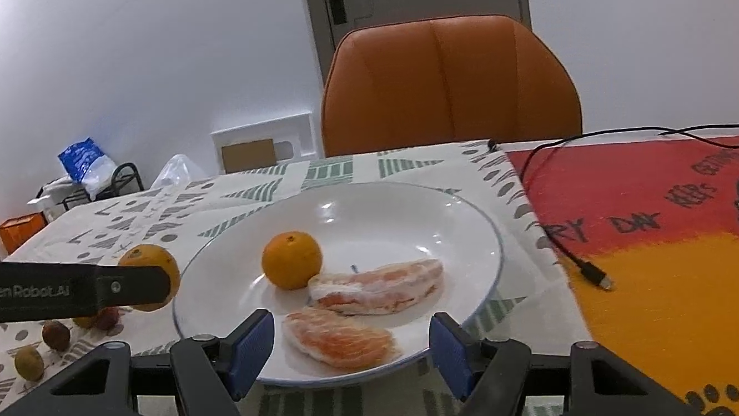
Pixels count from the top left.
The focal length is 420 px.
**If you stood behind the lens, would the small orange located at column 292, row 255 be on your right compared to the brownish-green fruit located at column 27, row 360?**
Yes.

**If my eyes are on the brownish-green fruit located at column 27, row 360 and I'm where the camera is, should I glance left or right to spot the small orange located at column 292, row 255?**
Right.

**If pixel rows were numbered from the bottom of the photo upward, which of the brownish-green fruit located at column 27, row 360 or the small orange located at column 292, row 255 would sit on a lower-numbered row?**
The brownish-green fruit.

